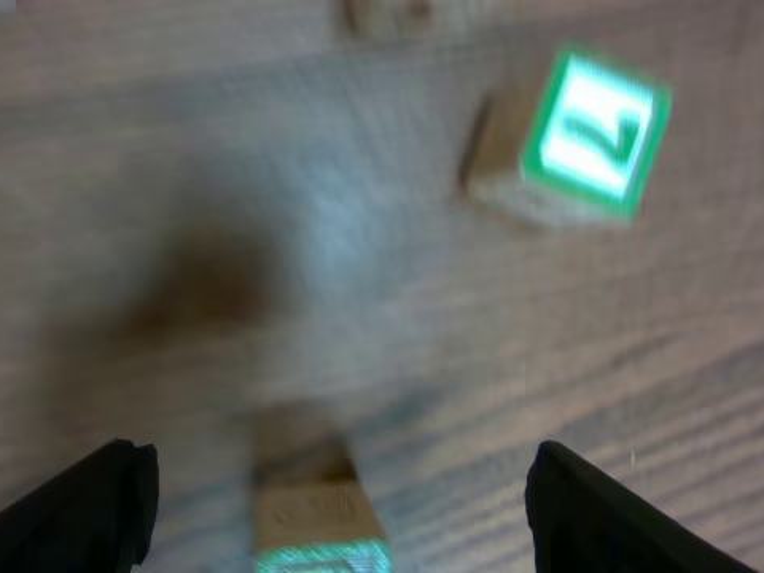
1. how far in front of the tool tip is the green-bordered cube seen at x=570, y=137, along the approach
46 mm in the pointing direction.
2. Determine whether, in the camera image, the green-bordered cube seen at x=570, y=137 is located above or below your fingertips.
In the camera image, the green-bordered cube seen at x=570, y=137 is above the fingertips.
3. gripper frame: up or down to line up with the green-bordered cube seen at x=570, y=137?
You'd move up.
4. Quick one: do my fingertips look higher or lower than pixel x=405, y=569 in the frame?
In the frame, the fingertips appear higher than pixel x=405, y=569.
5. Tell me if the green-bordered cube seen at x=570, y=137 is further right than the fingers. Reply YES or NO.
YES.
